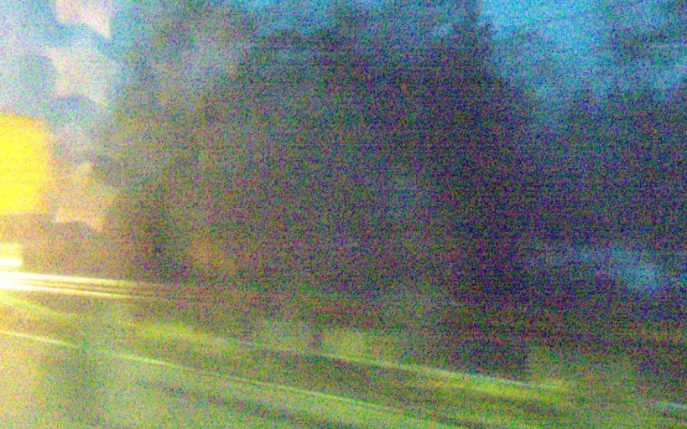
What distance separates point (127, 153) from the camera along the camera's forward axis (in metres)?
60.9

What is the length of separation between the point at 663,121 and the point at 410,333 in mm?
27145

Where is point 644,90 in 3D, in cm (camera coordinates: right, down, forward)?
(1351, -542, 3604)

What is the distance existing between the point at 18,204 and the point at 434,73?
2590cm

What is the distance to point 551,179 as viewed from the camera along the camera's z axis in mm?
64522

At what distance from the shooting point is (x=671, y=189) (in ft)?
118

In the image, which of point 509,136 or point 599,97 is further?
point 509,136

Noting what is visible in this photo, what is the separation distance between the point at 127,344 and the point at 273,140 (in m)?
32.3

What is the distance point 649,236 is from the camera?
106ft

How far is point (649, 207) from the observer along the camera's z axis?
30471mm

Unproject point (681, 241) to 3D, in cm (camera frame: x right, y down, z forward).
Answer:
(1361, 105, 3211)

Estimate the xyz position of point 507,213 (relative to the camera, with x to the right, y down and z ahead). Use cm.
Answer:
(1335, -8, 6666)

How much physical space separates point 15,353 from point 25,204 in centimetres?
851

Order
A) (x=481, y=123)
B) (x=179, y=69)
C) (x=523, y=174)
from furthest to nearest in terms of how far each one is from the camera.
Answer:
1. (x=523, y=174)
2. (x=179, y=69)
3. (x=481, y=123)

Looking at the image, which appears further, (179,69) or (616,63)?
(179,69)

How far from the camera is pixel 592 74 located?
38.0 metres

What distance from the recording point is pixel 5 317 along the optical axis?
15376mm

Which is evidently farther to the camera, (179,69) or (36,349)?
(179,69)

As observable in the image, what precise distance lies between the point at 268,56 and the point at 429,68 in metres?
7.30

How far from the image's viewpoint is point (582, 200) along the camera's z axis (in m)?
64.5

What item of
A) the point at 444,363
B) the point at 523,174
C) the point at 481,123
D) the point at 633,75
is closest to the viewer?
the point at 633,75

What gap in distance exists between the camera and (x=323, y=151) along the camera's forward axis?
36.5 meters

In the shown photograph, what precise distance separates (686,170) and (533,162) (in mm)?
37917
